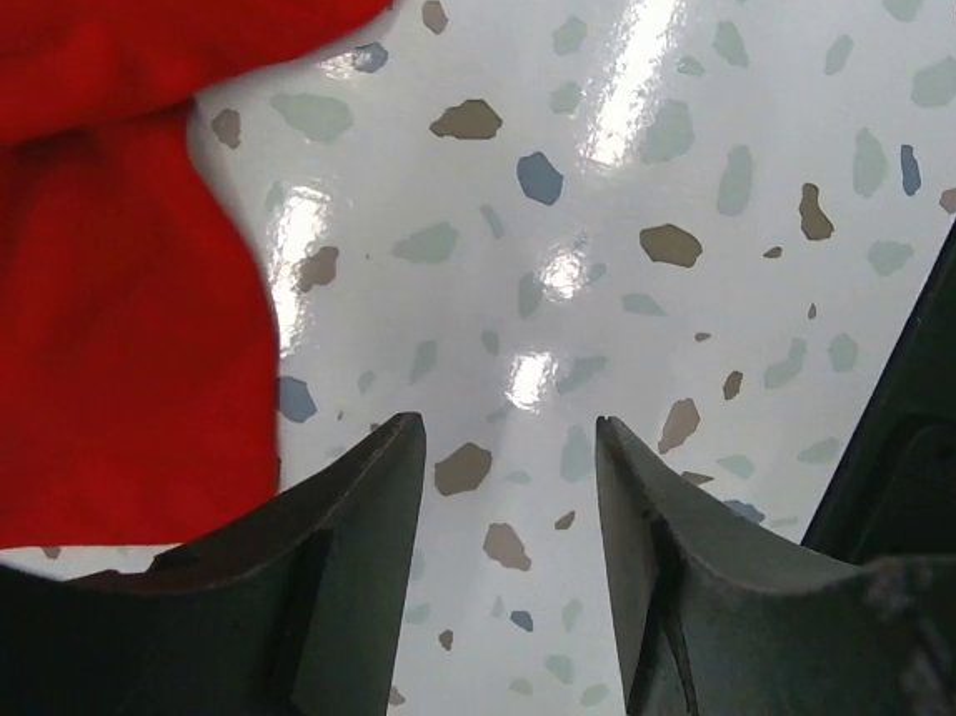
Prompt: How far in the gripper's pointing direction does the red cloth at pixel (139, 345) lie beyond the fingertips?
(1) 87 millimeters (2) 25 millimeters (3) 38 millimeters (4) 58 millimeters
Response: 3

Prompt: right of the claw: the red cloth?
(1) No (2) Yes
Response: 1

